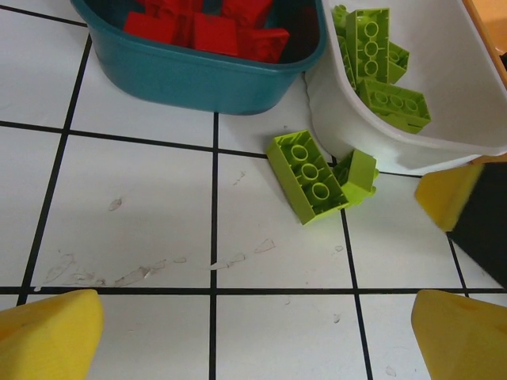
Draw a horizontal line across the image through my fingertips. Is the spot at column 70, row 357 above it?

No.

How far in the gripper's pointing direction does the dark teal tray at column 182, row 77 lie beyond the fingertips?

About 138 mm.

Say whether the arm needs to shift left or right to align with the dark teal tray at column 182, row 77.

Hmm, left.

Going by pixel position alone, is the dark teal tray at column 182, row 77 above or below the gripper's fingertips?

In the photo, the dark teal tray at column 182, row 77 is above the gripper's fingertips.

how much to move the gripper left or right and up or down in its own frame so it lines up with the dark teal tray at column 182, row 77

Move the gripper 46 mm left and 50 mm up.

